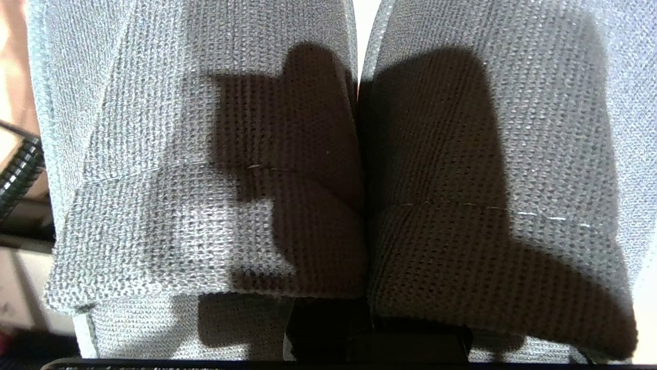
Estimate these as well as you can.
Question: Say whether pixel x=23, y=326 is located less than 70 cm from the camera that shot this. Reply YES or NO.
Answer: YES.

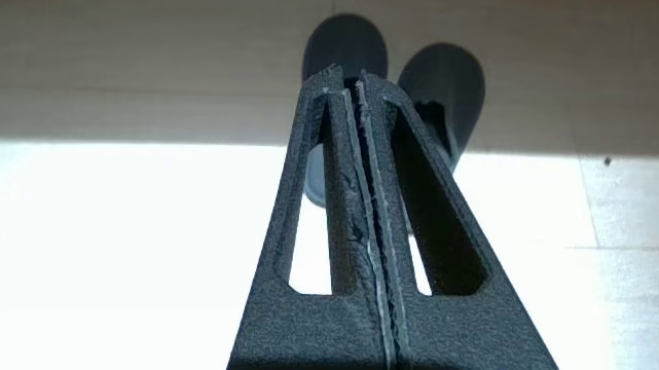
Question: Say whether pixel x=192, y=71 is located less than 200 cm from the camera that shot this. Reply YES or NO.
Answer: YES.

